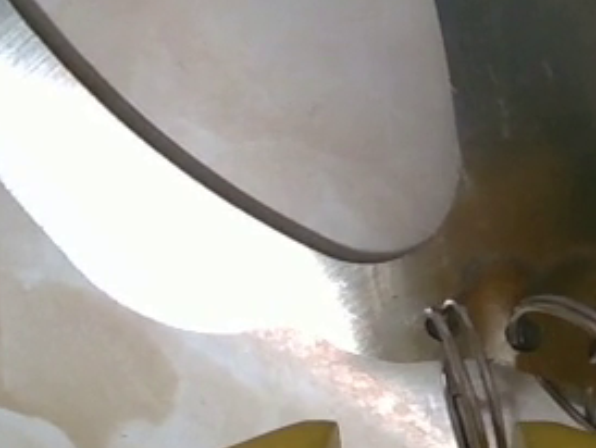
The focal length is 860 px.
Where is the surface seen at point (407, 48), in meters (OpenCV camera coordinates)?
(0.013, -0.020, 0.096)

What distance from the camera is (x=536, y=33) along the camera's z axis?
3.54 inches

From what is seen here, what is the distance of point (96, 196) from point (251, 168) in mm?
23

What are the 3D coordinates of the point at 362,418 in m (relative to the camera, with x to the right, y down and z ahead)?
(0.009, 0.025, 0.114)

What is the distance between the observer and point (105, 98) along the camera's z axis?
0.372 feet

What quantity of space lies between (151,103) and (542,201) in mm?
51

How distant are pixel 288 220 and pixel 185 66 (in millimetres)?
23

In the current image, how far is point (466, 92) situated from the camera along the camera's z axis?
0.095 m

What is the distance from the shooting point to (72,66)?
114 millimetres

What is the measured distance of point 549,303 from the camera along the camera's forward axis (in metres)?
0.096

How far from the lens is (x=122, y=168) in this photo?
116 millimetres

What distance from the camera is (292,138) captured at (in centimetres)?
10.5

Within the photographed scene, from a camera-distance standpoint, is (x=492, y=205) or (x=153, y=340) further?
(x=153, y=340)

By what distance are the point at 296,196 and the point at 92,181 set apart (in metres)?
0.029

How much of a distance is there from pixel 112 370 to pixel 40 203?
25 mm

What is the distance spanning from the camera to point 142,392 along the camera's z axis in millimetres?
126

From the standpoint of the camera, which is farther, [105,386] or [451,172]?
[105,386]

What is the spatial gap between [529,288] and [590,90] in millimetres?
24

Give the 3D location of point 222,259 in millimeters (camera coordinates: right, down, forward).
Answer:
(-9, 4, 114)

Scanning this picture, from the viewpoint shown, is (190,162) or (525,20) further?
(190,162)

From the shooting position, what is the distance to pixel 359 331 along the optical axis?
11.0 centimetres
